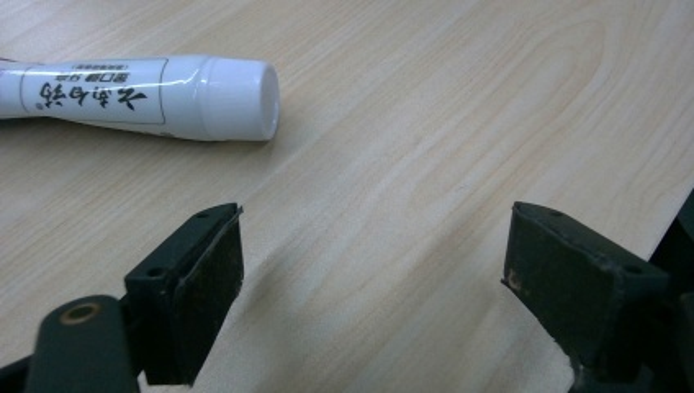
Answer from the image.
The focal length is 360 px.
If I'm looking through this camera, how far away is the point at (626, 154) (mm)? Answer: It's 127 mm away.
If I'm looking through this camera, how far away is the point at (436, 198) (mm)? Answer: It's 122 mm away.
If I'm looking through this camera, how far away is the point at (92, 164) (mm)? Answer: It's 132 mm away.
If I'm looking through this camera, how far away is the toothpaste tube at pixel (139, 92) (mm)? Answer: It's 111 mm away.
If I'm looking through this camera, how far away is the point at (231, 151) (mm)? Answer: It's 132 mm away.
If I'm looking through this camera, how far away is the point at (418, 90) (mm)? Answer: It's 141 mm away.
